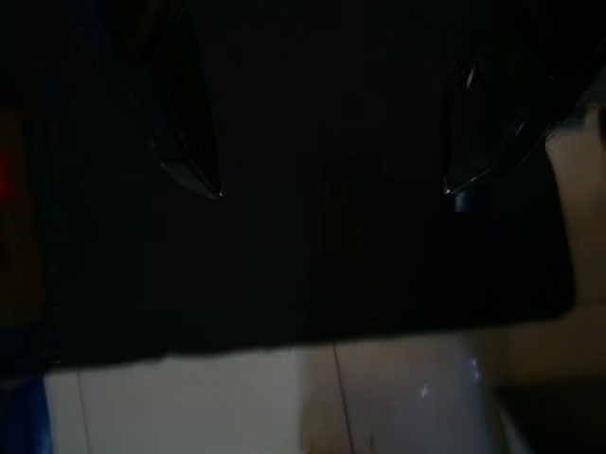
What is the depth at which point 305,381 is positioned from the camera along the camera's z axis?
0.651 metres

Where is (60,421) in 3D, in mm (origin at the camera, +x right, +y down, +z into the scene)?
(-527, 408, 804)

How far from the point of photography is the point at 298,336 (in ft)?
2.071

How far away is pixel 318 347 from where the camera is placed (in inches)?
25.07

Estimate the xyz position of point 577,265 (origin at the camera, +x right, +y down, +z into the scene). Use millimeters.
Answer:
(411, 48, 558)

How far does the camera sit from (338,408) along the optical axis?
0.642m

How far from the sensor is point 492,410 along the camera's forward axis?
592 millimetres

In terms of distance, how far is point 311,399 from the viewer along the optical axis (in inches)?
25.62

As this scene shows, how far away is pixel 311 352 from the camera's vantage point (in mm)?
641

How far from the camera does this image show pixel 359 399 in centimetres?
63.4

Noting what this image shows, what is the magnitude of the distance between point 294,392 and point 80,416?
48.9 cm

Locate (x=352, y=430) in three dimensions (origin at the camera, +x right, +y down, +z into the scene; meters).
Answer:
(0.084, 0.338, 0.638)
